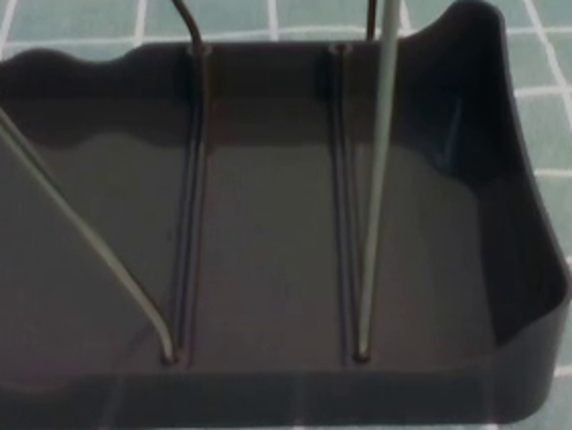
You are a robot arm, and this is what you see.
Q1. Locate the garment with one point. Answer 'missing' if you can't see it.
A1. missing

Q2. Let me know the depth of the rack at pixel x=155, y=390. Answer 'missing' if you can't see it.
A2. 0.316 m.

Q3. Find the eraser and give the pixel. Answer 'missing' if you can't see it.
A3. missing

